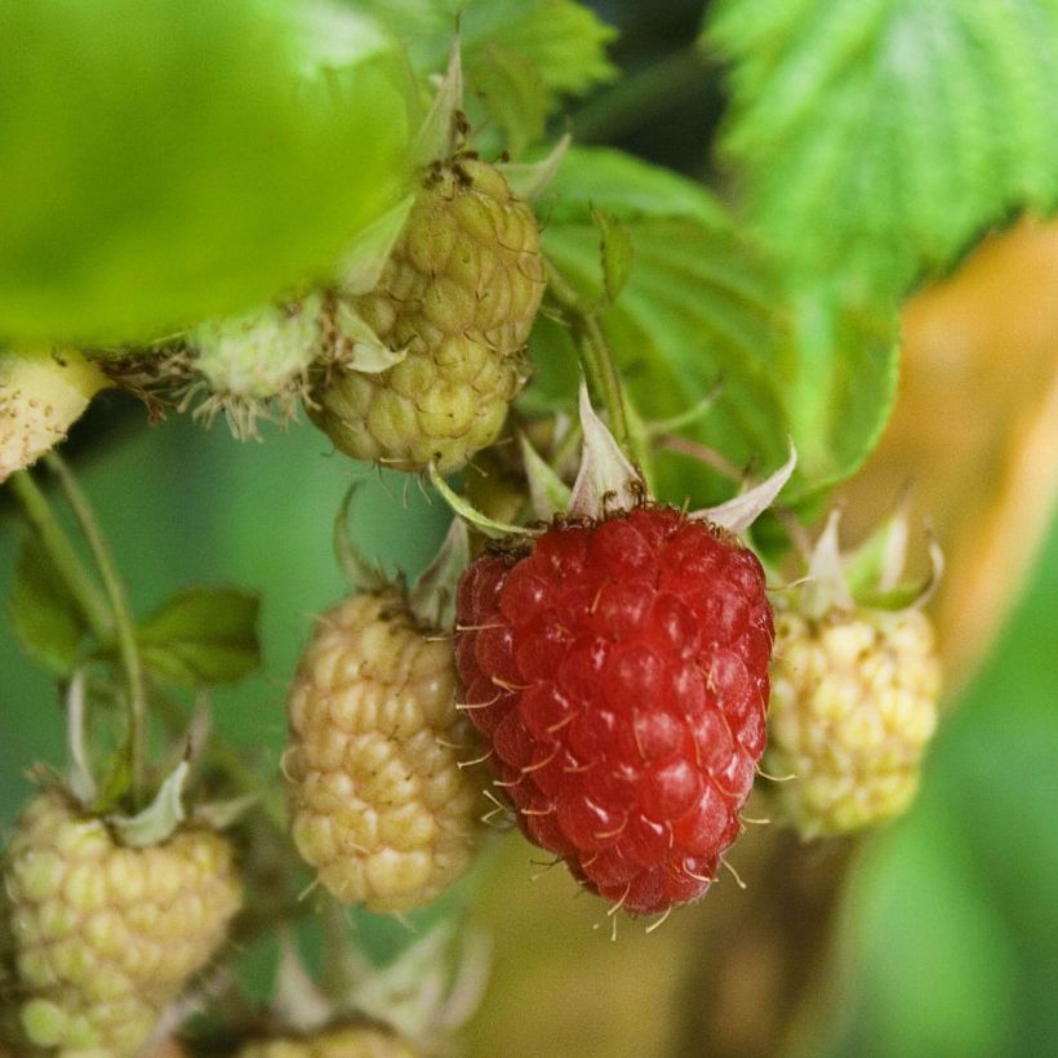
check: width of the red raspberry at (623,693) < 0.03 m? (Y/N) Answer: Y
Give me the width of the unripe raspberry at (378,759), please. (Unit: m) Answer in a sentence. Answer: The unripe raspberry at (378,759) is roughly 0.011 m across.
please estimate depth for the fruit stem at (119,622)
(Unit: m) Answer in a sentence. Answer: Seen from the camera, the fruit stem at (119,622) lies at a depth of 0.151 m.
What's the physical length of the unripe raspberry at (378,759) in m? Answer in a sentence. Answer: The physical length of the unripe raspberry at (378,759) comes to roughly 0.019 m.
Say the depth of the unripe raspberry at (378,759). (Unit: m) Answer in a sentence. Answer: Measured from the camera, the unripe raspberry at (378,759) is 0.138 m away.
